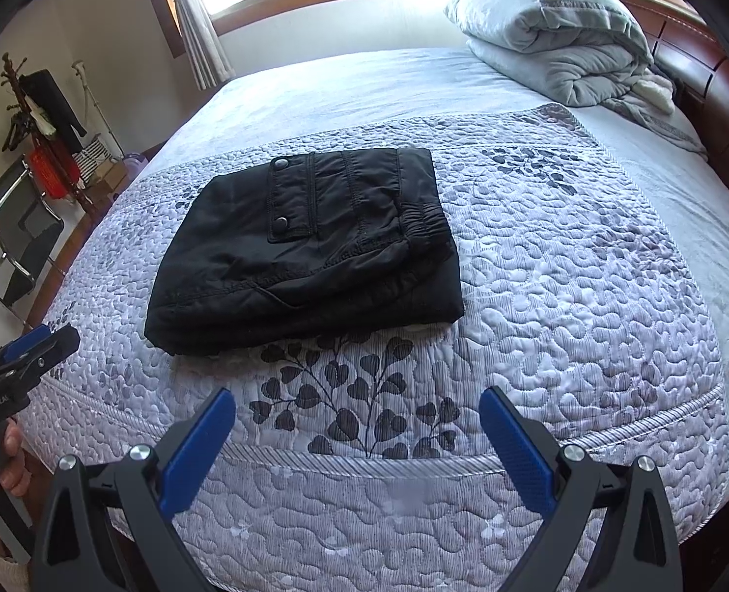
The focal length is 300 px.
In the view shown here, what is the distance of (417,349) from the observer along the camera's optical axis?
0.879 feet

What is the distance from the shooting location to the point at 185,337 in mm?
246

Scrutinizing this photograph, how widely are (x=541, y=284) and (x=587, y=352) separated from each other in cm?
8.8

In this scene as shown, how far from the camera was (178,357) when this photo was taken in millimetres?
297

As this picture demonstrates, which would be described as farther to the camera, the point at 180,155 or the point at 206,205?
the point at 180,155

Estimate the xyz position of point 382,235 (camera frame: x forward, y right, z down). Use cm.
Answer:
(24.5, 1.5, -4.9)

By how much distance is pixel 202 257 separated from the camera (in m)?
0.273

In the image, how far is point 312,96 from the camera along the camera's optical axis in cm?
78.4

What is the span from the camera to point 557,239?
0.309 metres

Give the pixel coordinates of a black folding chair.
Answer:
(22,239)

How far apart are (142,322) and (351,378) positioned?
0.309 m

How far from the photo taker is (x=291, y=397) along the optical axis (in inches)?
10.27

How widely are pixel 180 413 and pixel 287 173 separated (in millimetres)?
287

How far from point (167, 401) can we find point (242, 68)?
2.081m

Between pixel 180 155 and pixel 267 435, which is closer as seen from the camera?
pixel 267 435

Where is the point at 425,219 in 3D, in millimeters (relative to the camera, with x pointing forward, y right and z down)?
(241, 50, -64)

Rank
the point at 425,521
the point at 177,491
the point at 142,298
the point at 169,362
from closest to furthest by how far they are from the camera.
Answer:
1. the point at 177,491
2. the point at 425,521
3. the point at 169,362
4. the point at 142,298

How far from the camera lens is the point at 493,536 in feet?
0.546
